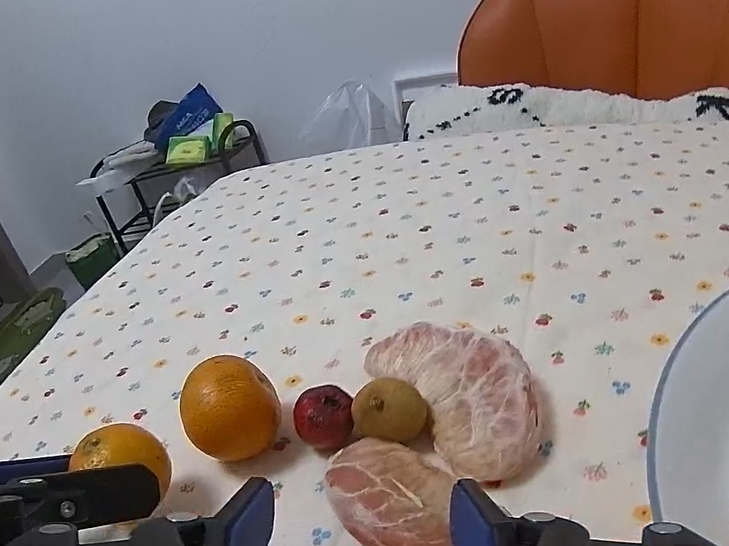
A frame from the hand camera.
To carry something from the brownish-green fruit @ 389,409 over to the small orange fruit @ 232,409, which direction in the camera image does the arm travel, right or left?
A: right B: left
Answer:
B: left
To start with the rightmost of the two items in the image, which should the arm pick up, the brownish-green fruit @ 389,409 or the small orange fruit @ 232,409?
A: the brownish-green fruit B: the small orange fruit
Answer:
A: the brownish-green fruit
